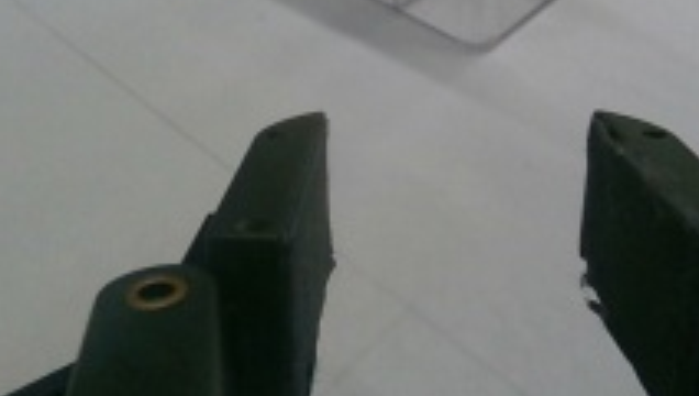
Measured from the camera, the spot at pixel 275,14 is 28.8 centimetres away.
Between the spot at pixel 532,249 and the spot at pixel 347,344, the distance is 5.8 centimetres.
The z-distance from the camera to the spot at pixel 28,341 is 20.6 centimetres.
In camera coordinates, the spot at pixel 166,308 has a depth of 6.9 centimetres.
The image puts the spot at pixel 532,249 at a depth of 20.1 centimetres.
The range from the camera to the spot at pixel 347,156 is 23.2 centimetres.
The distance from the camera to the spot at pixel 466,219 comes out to 21.0 centimetres.
